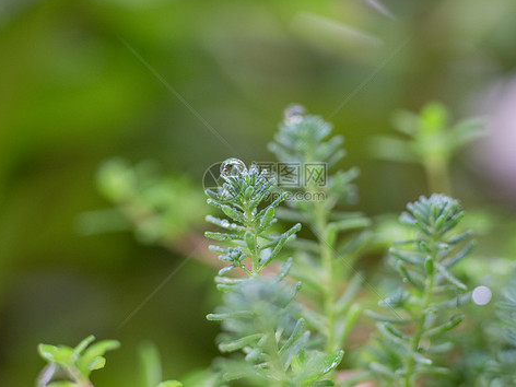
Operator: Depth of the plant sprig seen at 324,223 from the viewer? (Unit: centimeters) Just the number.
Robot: 20.1
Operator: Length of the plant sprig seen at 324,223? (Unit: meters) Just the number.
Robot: 0.057
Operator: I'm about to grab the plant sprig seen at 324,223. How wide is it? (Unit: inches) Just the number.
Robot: 0.8
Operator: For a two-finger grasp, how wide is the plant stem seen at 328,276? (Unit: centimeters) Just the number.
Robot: 0.2
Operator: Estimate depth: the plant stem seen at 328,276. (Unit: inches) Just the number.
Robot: 7.9
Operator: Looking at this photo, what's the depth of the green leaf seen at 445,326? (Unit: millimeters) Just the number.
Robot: 178
